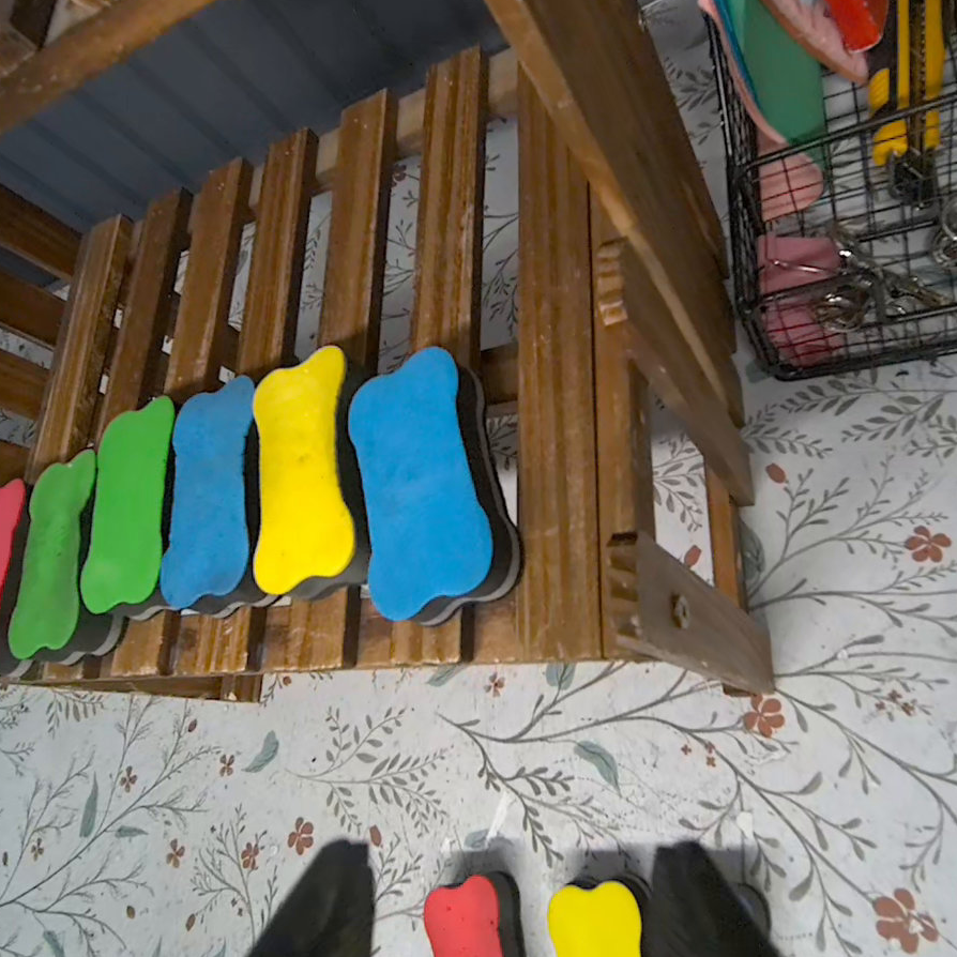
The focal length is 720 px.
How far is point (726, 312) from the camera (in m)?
0.33
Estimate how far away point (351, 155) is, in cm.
29.0
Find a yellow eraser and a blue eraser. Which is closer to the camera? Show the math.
Yellow eraser: pixel (309, 541), depth ≈ 21.4 cm
Blue eraser: pixel (445, 545), depth ≈ 19.2 cm
Compare the depths: 19.2 < 21.4
Answer: blue eraser
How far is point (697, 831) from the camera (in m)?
0.30
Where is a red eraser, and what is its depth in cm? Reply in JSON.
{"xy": [474, 911], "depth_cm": 30.6}
